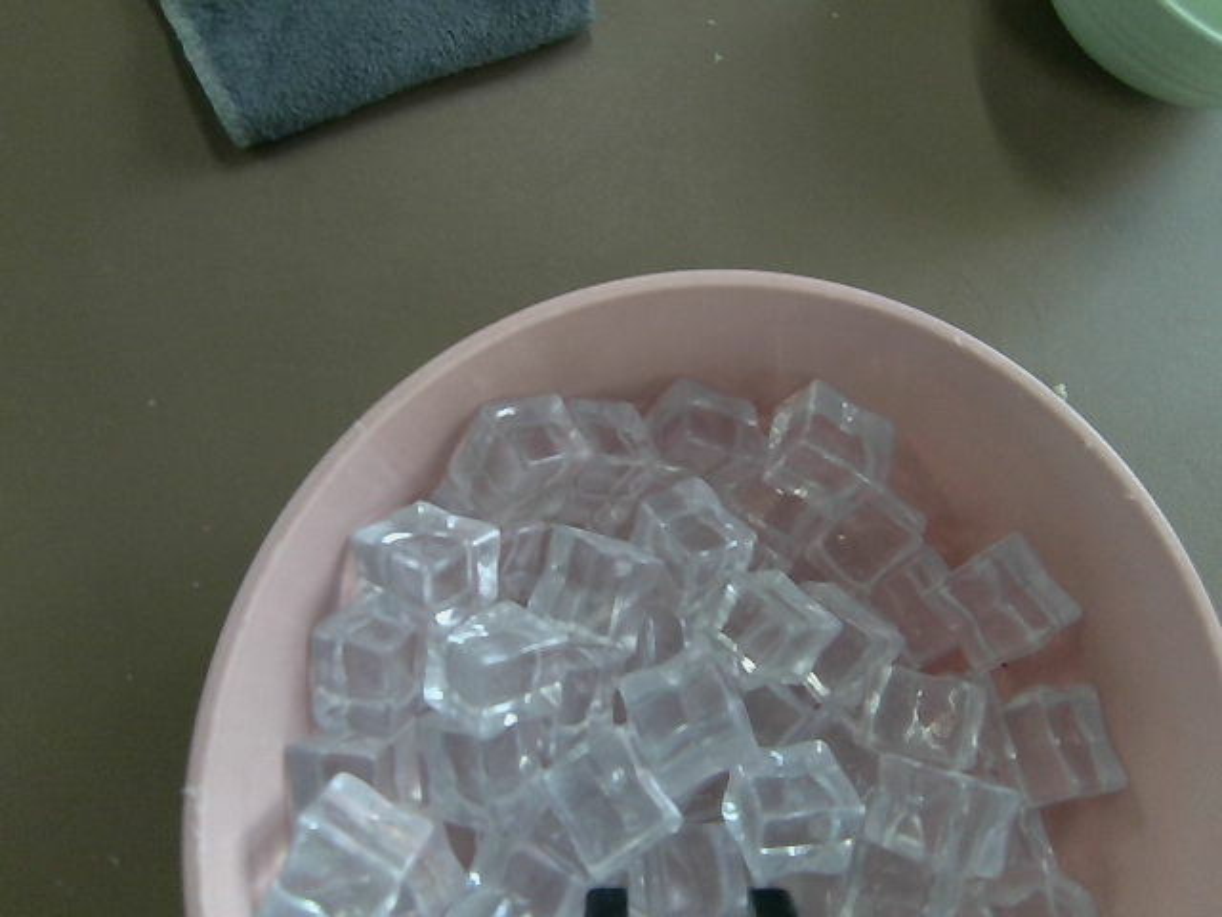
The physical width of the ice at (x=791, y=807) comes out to 3.0 centimeters.
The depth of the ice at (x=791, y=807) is 19.4 centimeters.
